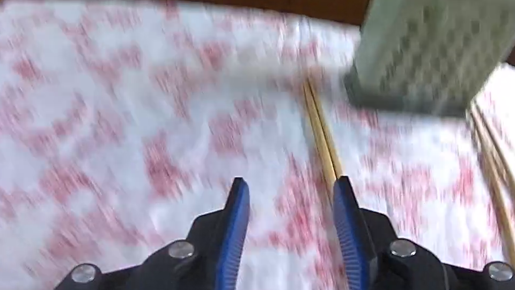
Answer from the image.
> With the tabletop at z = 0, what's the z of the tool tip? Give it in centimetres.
The drop is 6.6 centimetres.
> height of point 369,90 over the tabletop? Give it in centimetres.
Its height is 2.0 centimetres.
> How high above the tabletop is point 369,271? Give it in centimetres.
Its height is 10.5 centimetres.
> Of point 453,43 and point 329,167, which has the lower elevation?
It's point 329,167.
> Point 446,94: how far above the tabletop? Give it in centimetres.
Its height is 3.0 centimetres.
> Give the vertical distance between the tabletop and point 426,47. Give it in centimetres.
Its height is 7.3 centimetres.
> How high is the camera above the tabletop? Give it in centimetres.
It's 17.7 centimetres up.
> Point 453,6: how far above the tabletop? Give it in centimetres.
Its height is 11.3 centimetres.
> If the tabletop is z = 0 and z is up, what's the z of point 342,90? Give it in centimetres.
It's 0.0 centimetres up.
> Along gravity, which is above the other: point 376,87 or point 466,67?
It's point 466,67.
